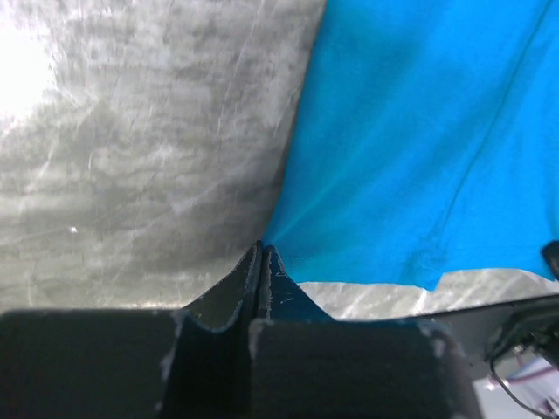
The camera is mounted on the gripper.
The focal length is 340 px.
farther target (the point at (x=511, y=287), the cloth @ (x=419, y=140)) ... point at (x=511, y=287)
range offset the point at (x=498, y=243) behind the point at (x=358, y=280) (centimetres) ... 3.0
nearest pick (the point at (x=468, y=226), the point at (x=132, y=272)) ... point at (x=132, y=272)
